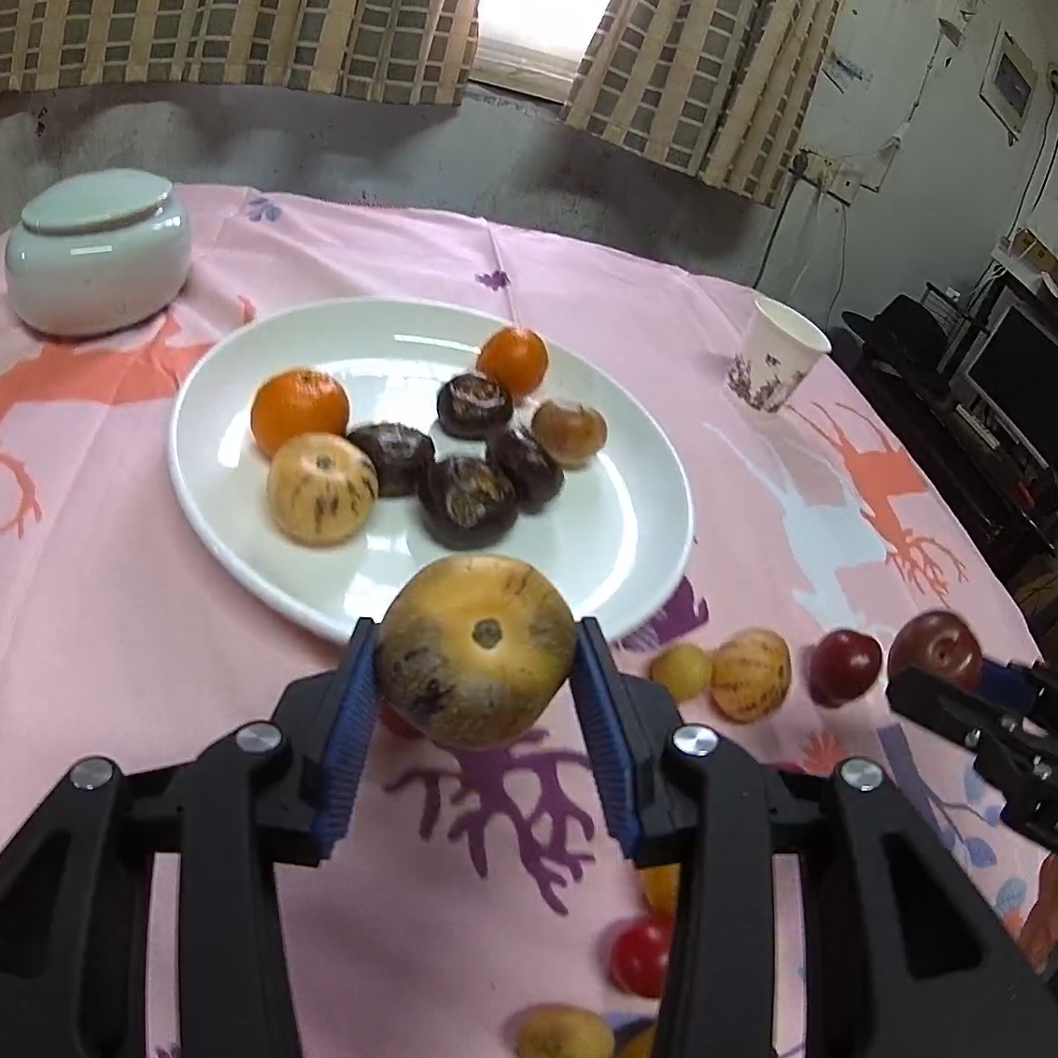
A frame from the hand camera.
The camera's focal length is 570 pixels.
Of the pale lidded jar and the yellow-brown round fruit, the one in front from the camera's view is the yellow-brown round fruit.
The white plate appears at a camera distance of 27.6 cm.
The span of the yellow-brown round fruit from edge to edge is 3.7 cm.
